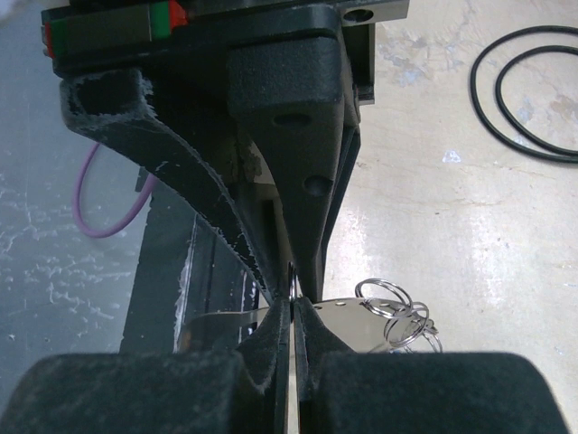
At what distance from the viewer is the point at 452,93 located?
0.407m

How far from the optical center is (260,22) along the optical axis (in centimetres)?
7.2

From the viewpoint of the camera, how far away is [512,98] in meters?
0.396

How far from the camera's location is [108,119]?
80 mm

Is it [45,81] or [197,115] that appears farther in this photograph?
[45,81]

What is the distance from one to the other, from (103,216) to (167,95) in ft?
1.093

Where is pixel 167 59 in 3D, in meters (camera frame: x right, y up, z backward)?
(-0.024, 0.031, -0.078)

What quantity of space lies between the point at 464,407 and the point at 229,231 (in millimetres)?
107

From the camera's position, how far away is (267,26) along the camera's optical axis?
7.2 cm

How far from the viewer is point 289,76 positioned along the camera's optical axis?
7.3 cm

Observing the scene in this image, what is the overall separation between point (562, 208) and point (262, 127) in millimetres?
359

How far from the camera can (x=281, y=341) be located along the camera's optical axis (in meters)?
0.094

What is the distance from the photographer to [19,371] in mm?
326

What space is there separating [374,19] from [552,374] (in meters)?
0.318

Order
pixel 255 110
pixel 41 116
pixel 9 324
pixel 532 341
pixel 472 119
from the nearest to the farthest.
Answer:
pixel 255 110 < pixel 532 341 < pixel 9 324 < pixel 472 119 < pixel 41 116

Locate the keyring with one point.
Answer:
(399, 330)

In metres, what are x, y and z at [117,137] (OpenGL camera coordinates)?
(-0.038, 0.018, -0.088)

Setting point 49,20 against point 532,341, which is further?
point 532,341
